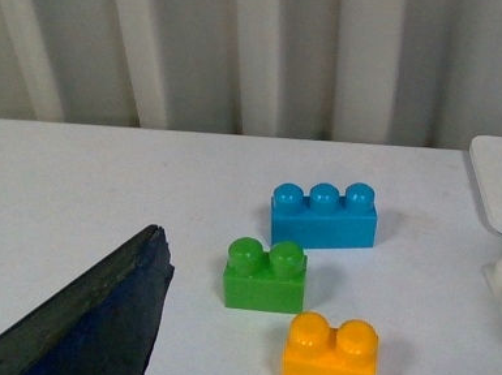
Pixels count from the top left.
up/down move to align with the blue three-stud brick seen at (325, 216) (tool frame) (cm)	down: 22.2
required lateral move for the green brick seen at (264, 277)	left
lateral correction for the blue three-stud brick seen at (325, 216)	left
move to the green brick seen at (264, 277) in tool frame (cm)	left: 6.1, down: 22.4 and forward: 22.2
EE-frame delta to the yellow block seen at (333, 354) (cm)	left: 0.8, down: 23.1 and forward: 15.6
